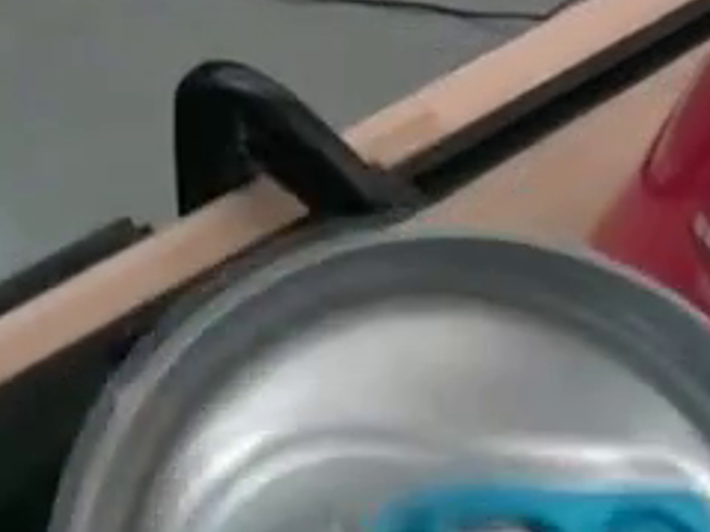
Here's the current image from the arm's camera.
Query: Along the viewing direction, how far away is point 705,90, in inches? Round it. Leave out the unit.
Result: 6
Query: how far is point 340,307 from point 444,96 in real life
Report lengths in inches. Round it. Leave out the unit.
Result: 8
Query: how much deeper in the frame is point 461,212 than point 340,307
Report lengths in inches. Round it. Leave out the unit.
Result: 6
Query: Could you estimate how far point 708,482 is from the camera, in inches? Round it. Leave out the unit.
Result: 3
Query: Find the depth of point 444,96. Report lengths in inches. Round it. Leave out the unit.
Result: 11
Query: Now find how far point 708,482 is from point 461,212. Report lengths in inches. Round it. Leave out the unit.
Result: 6
